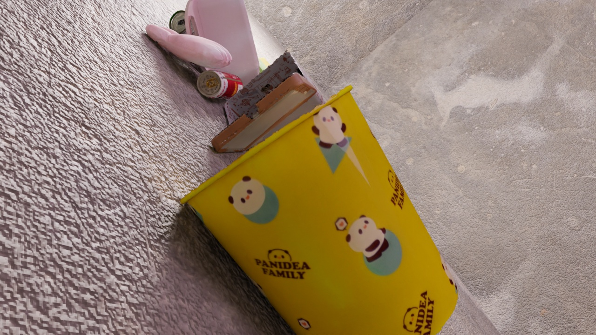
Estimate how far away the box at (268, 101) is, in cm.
77.3
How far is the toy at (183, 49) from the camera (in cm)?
81.1
